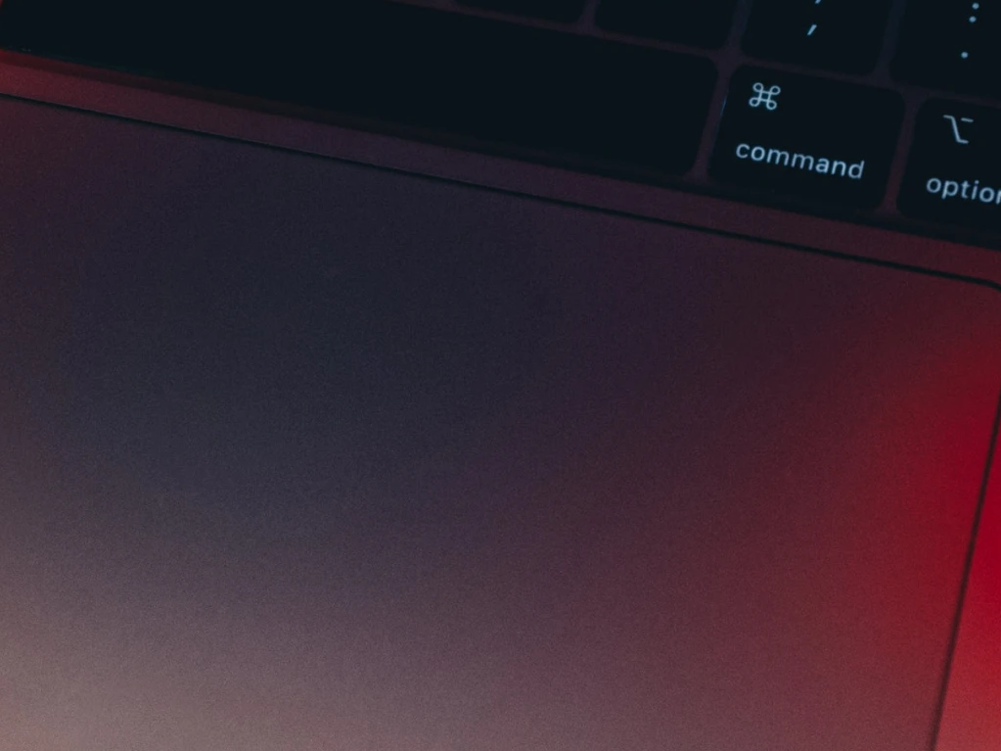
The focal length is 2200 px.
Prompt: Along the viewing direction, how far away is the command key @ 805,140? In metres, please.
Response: I'd estimate 0.274 m.

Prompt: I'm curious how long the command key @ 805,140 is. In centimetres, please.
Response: I'd guess 2.2 cm.

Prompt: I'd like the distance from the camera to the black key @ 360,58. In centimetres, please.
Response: Around 28.2 cm.

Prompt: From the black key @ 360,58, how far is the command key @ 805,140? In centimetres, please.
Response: That's roughly 5.8 cm.

